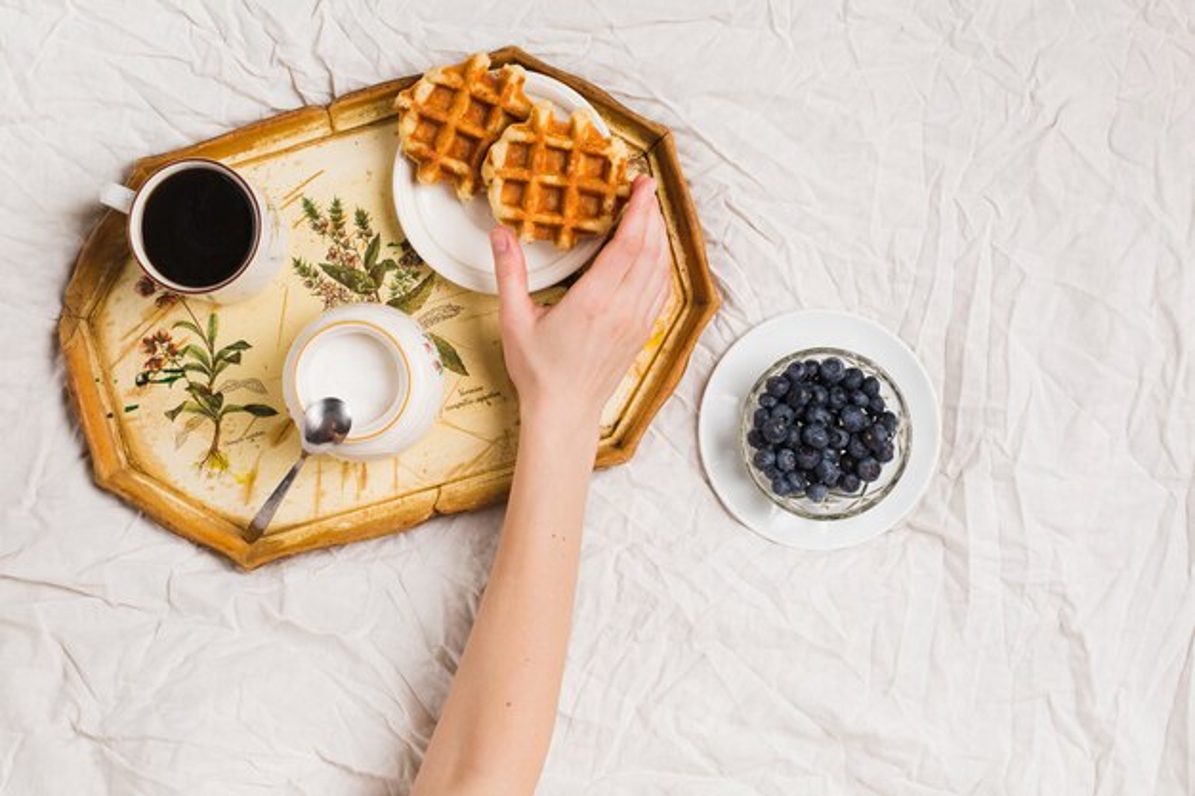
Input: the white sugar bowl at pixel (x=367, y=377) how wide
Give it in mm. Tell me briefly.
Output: roughly 101 mm
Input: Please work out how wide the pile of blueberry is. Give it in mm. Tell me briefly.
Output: 91 mm wide.
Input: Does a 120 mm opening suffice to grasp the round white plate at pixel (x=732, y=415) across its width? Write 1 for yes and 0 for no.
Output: 0
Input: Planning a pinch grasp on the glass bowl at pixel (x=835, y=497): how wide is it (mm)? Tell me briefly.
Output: Around 113 mm across.
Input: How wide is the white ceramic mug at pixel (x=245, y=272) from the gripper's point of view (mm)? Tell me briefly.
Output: About 86 mm across.
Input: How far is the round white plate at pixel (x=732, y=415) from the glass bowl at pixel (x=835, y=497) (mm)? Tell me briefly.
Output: Estimated: 95 mm.
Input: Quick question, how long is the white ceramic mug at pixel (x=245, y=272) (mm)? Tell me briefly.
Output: Somewhere around 123 mm.
